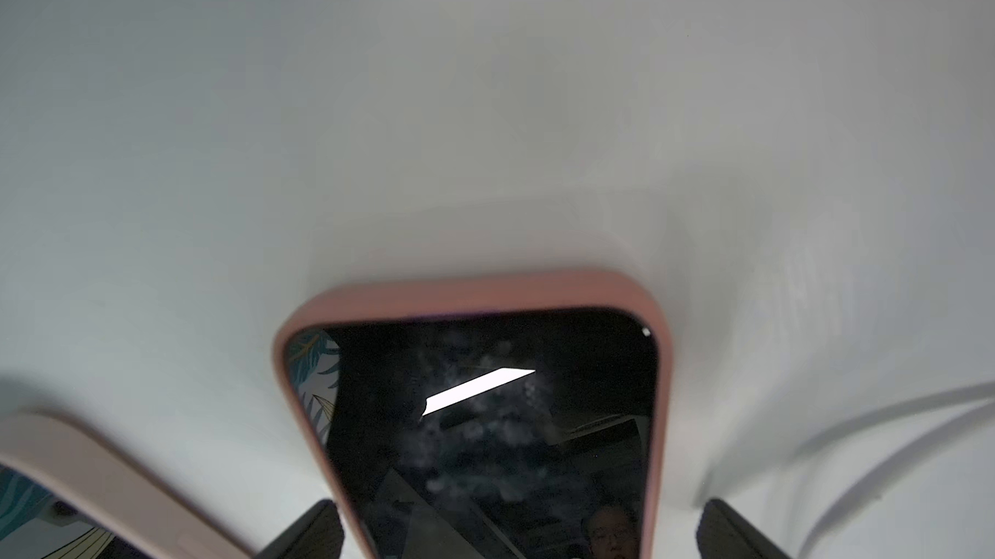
- What's the sideways correction so the jaws line up with the dark-pink phone @ [489, 440]? Tell me briefly.
- For the dark-pink phone @ [489, 440]: 0.7 cm left.
